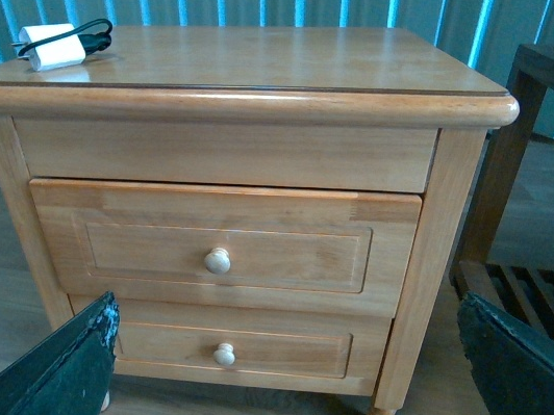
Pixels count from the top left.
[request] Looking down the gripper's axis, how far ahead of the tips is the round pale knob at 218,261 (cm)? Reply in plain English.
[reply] 24.8 cm in the pointing direction.
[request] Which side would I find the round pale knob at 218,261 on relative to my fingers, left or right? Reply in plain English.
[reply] Confirmed: left.
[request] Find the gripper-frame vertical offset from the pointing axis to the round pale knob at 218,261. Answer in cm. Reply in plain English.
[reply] You'd move 17.7 cm down.
